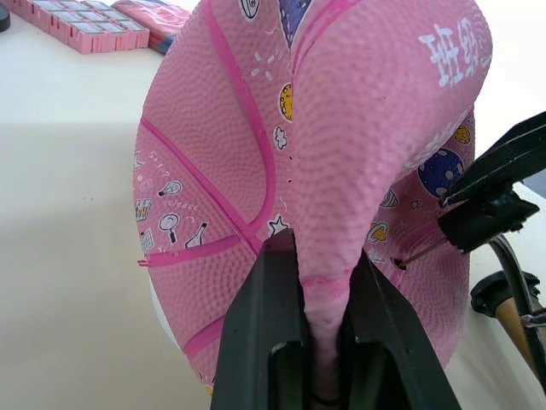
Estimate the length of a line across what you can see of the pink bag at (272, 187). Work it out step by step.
Physical span: about 12.4 cm
Edges: (134, 174), (437, 203)
Span in the image = sqrt((437 - 134)^2 + (203 - 174)^2) = 304 px
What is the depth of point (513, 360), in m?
0.221
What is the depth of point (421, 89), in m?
0.061
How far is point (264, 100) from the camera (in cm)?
10.9
